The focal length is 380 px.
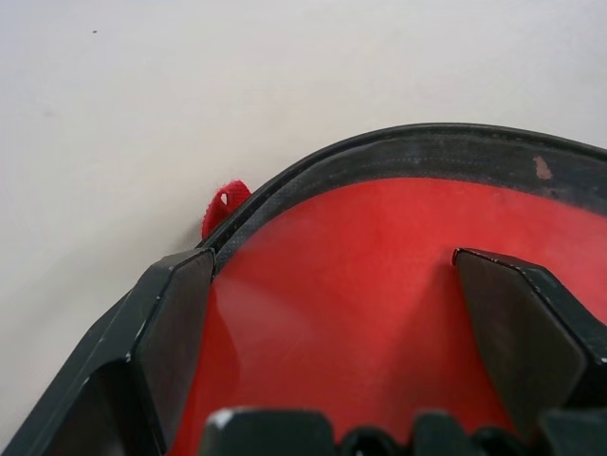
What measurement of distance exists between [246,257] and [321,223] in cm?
2.5

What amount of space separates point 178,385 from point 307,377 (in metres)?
0.032

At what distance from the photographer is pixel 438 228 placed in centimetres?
11.8

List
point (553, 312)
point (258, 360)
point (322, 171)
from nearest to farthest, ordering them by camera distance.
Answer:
1. point (553, 312)
2. point (258, 360)
3. point (322, 171)

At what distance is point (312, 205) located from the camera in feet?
0.386

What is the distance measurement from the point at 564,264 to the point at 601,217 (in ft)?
0.081

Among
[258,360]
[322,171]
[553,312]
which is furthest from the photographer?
[322,171]

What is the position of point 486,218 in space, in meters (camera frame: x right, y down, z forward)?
(0.059, -0.004, 0.121)

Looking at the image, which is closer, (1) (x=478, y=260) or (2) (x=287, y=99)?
(1) (x=478, y=260)

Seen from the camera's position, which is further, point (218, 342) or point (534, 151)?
point (534, 151)

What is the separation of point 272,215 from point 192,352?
0.156 feet

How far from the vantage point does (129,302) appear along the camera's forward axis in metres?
0.066

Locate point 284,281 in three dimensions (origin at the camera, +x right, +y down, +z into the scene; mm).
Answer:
(-5, 14, 104)

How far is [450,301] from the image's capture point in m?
0.102

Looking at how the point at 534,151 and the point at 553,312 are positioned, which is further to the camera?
the point at 534,151

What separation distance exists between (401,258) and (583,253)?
5.8 cm

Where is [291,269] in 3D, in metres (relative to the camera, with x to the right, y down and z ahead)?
(-0.003, 0.011, 0.106)

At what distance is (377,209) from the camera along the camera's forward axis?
0.120 metres

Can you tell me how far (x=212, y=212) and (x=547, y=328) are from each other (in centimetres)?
9.4

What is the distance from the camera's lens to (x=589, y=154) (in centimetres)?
12.3

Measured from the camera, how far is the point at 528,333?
0.070 metres

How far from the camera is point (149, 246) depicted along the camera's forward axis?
11.6 centimetres

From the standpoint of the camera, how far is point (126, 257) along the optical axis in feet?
0.368
